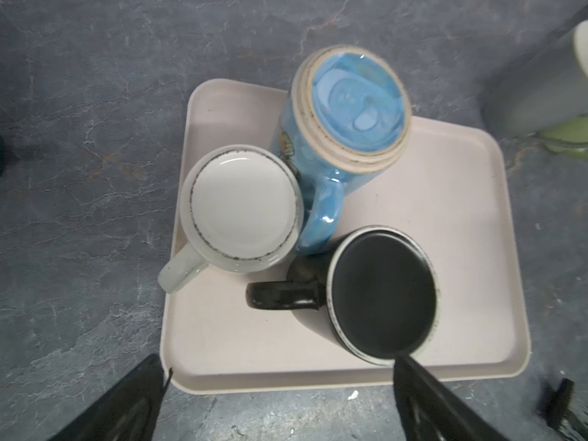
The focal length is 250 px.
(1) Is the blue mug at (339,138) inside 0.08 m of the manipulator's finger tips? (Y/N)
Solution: N.
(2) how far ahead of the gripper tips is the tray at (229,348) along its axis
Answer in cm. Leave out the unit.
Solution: 8.8
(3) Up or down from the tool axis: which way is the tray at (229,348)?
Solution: down
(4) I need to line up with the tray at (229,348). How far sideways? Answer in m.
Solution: left by 0.043
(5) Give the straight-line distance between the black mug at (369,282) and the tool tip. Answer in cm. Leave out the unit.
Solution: 8.5
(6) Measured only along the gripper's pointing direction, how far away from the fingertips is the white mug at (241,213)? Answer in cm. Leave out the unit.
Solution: 8.4
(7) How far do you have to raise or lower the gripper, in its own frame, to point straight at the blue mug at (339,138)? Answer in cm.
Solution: up by 6.5
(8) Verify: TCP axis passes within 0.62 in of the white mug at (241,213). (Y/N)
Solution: N.
